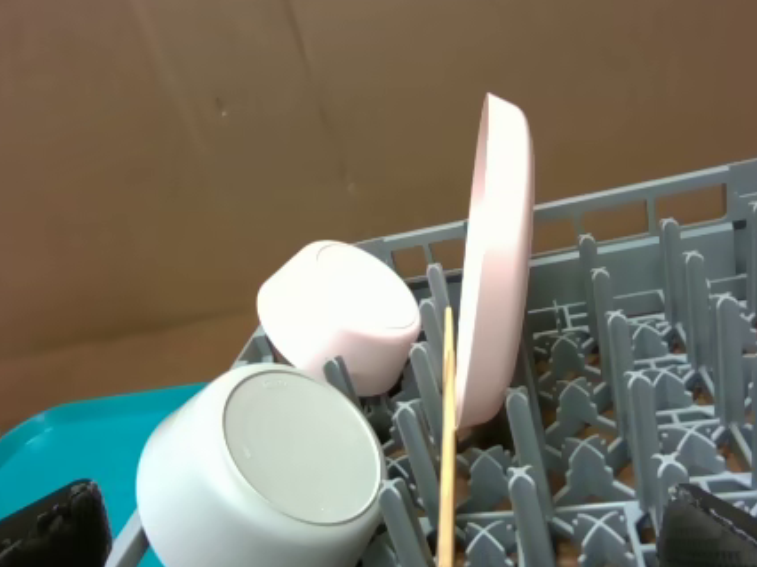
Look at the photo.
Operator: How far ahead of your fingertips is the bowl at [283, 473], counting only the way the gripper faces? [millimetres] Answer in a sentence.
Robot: The forward distance from the fingertips along the tool axis to the bowl at [283, 473] is 118mm.
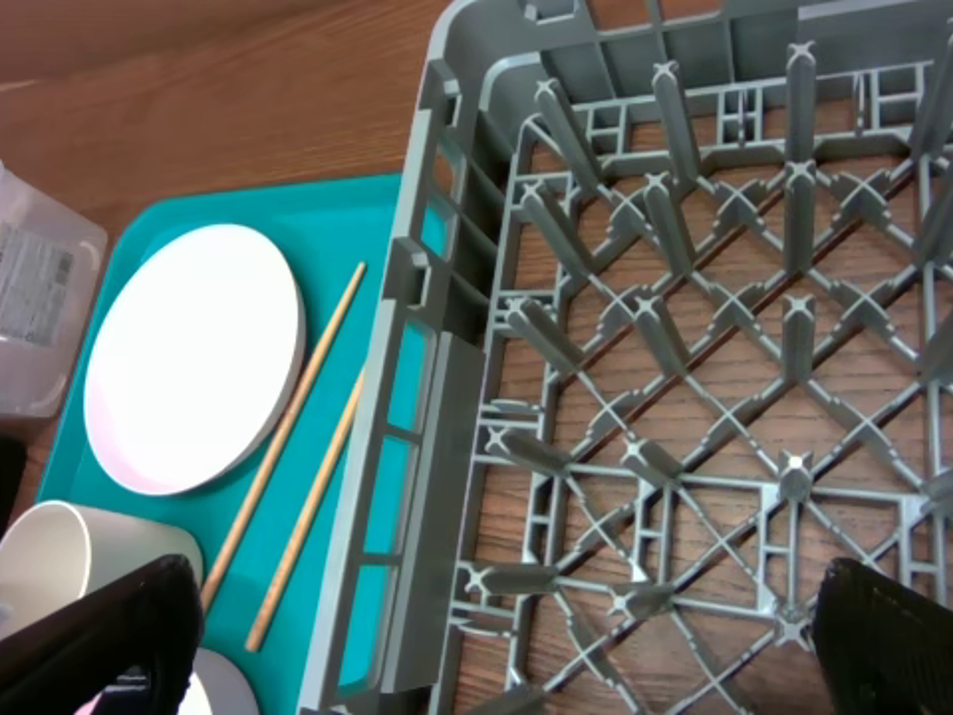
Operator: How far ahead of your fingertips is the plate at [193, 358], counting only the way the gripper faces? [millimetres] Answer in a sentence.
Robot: The forward distance from the fingertips along the tool axis to the plate at [193, 358] is 336mm.
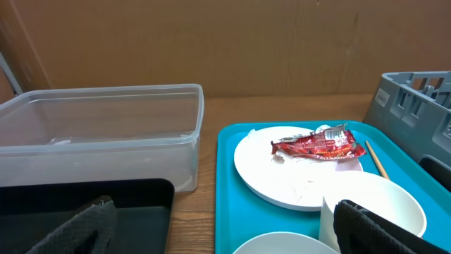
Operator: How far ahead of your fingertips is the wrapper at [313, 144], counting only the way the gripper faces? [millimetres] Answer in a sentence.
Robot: The forward distance from the fingertips along the tool axis to the wrapper at [313, 144] is 229mm.
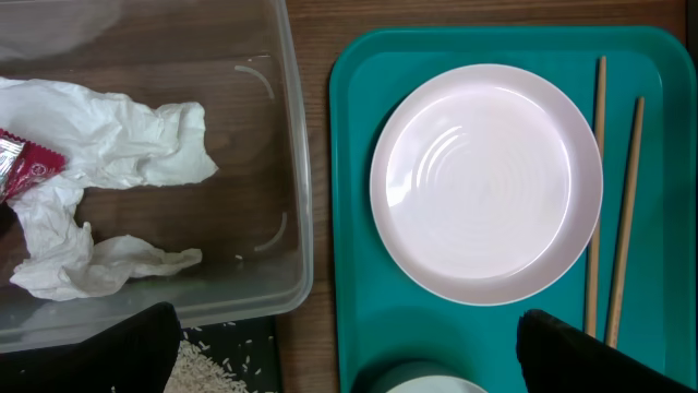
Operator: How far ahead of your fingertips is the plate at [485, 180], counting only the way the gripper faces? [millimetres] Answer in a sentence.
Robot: The forward distance from the fingertips along the tool axis to the plate at [485, 180] is 197mm.
